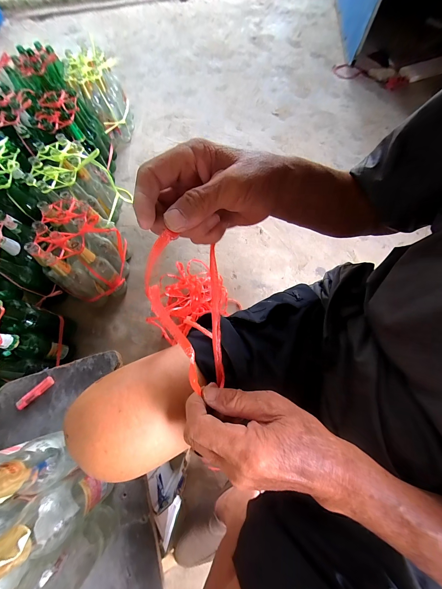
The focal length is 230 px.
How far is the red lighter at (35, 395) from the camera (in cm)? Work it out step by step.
Endpoints: (16, 408), (53, 379)
Physical span: about 10.5 cm
Span in pixels = sqrt((53 - 16)^2 + (408 - 379)^2) = 47 px
Distance from the camera = focal length * physical span / span in pixels = 230 * 10.5 / 47 = 51.4 cm
